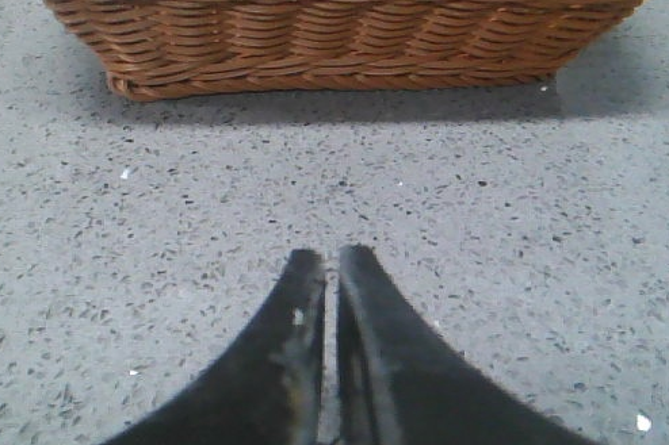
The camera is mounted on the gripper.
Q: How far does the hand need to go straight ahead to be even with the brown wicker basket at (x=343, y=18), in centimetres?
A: 11.7
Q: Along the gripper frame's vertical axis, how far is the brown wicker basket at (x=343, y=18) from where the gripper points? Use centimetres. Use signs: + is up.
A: 3.3
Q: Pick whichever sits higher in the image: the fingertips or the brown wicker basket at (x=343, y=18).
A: the brown wicker basket at (x=343, y=18)
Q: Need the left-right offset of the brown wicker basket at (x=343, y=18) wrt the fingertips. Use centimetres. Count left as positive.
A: -0.6
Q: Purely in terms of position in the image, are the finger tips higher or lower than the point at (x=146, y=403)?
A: higher
